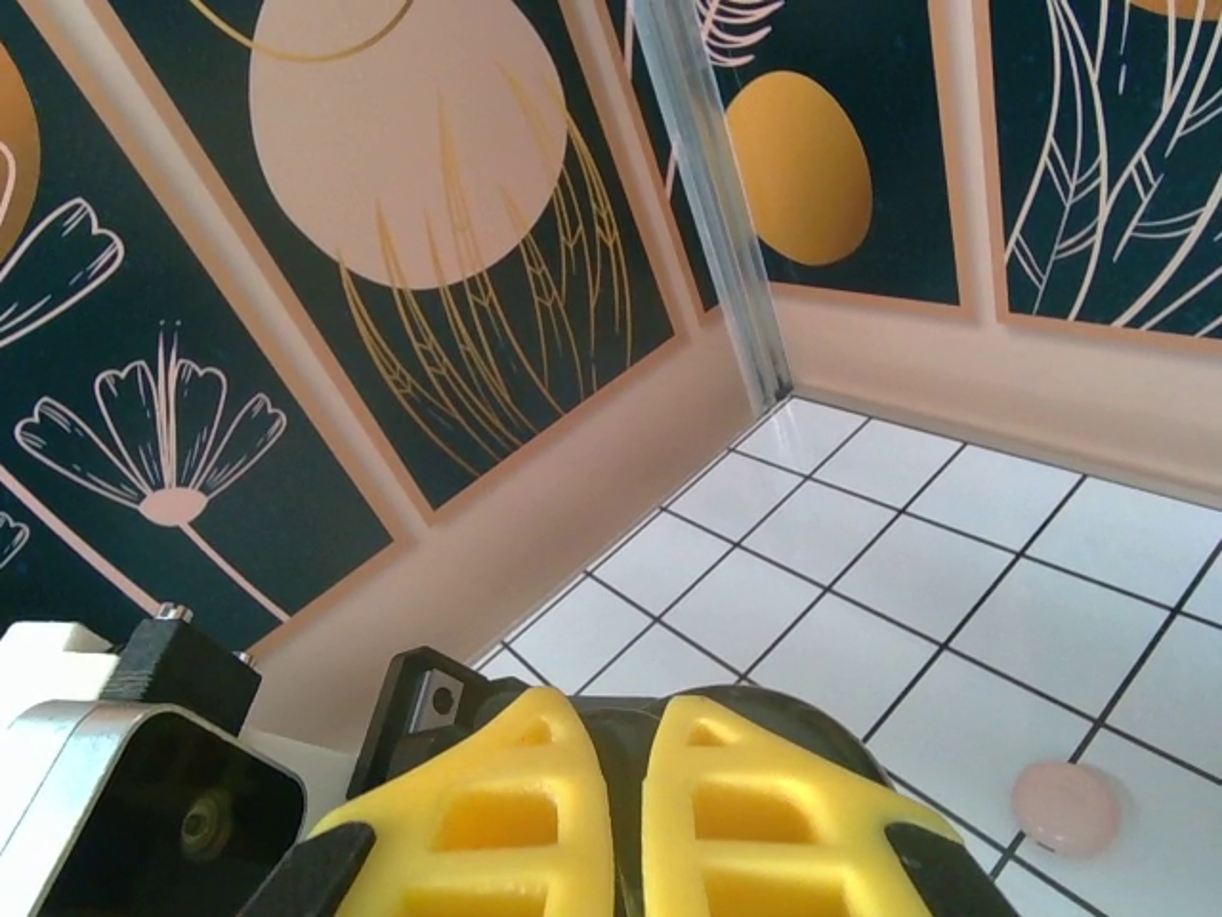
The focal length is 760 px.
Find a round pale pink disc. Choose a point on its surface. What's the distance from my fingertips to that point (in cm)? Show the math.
Where the fingertips would meet: pixel (627, 744), depth: about 9.3 cm
Round pale pink disc: pixel (1066, 807), depth: about 40.0 cm
Forward = object depth - fingertip depth = 40.0 - 9.3 = 30.7 cm
Right of the fingertips: about 24.2 cm
Down from the fingertips: about 14.8 cm
Straight-line distance = sqrt(forward^2 + right^2 + down^2) = sqrt(30.7^2 + 24.2^2 + 14.8^2) = 41.8 cm
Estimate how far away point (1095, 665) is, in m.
0.47
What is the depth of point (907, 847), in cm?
5.9
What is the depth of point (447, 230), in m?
0.62
